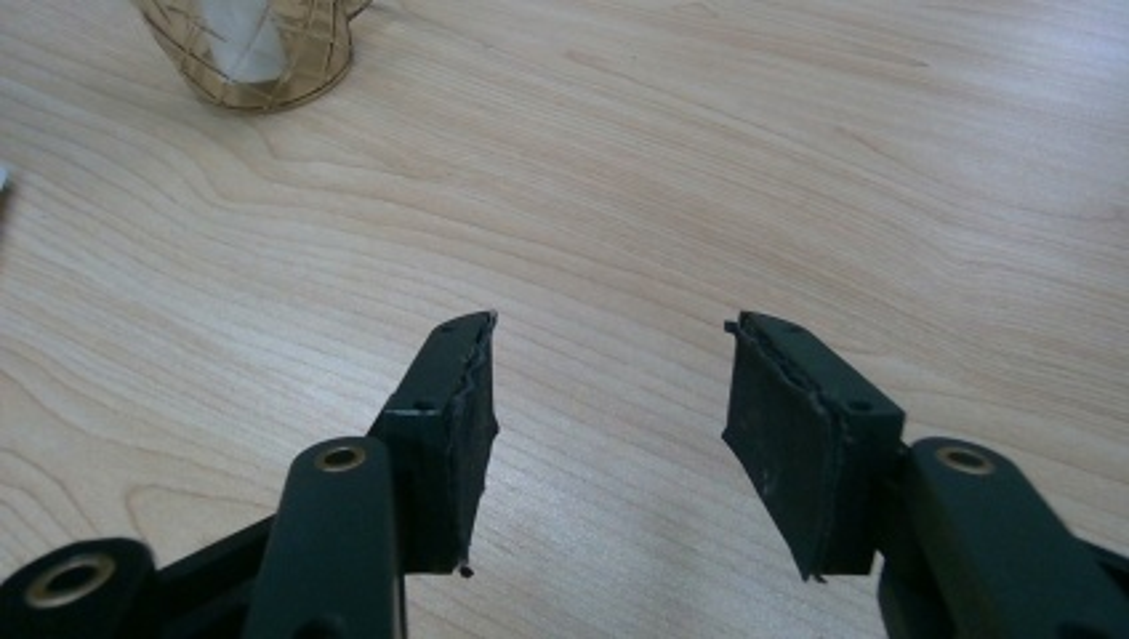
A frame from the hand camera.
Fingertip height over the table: 5.2 cm.
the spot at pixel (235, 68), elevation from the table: 1.9 cm.
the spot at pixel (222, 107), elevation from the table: 0.0 cm.
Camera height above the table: 15.0 cm.
